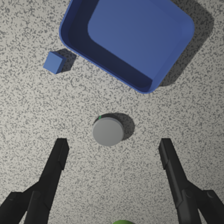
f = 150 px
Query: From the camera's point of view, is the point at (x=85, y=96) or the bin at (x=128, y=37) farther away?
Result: The more distant is the point at (x=85, y=96).
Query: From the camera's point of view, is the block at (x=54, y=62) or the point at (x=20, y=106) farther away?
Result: The more distant is the point at (x=20, y=106).
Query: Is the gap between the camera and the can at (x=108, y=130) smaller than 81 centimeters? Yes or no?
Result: Yes
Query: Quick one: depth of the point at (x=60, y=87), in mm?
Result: Close to 391 millimeters.
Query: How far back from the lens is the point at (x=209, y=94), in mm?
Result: The depth is 390 millimeters.
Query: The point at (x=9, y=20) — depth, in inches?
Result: 13.4 inches.
